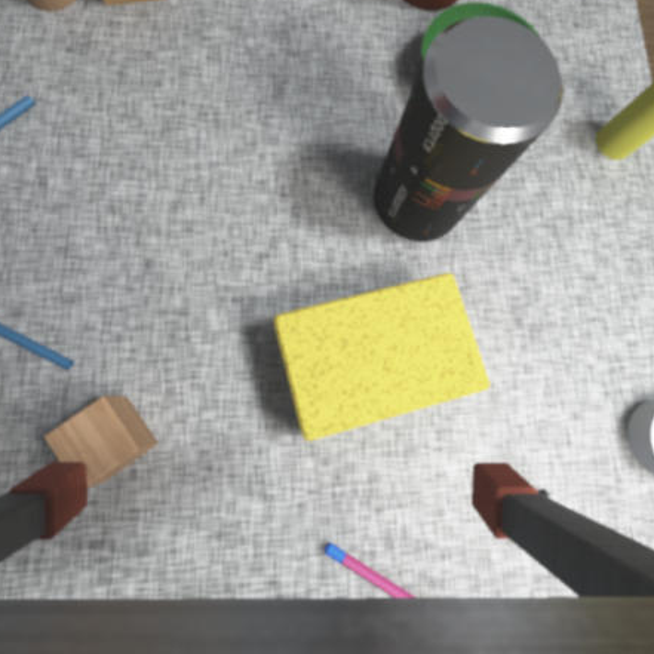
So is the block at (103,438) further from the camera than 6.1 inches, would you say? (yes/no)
yes
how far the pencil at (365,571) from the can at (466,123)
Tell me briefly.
The distance from the pencil at (365,571) to the can at (466,123) is 9.7 inches.
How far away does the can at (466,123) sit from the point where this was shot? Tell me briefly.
Measured from the camera, the can at (466,123) is 7.0 inches away.
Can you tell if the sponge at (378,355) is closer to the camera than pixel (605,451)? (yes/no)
yes
